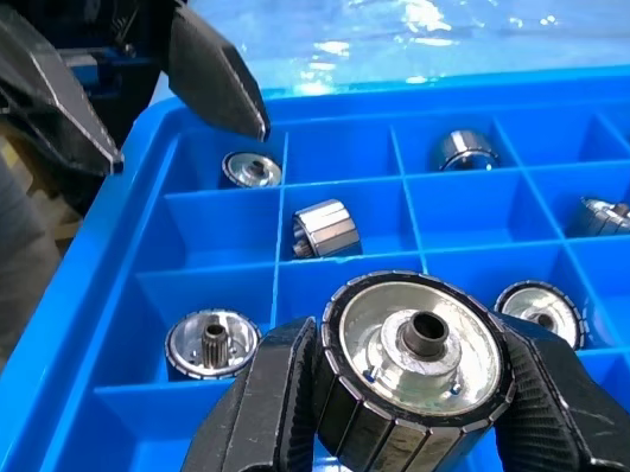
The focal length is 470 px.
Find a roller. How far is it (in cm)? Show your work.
Location: (413, 372)
Endpoints: (320, 372), (514, 388)
Size in the image = √((514 − 320)² + (388 − 372)²) = 195 px
Physical size ≈ 3.3 cm
Depth = focal length × physical size ÷ size in the image = 470 × 3.3 ÷ 195 = 8.0 cm
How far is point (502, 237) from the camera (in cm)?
21.5
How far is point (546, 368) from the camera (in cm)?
7.3
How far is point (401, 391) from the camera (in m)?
0.076
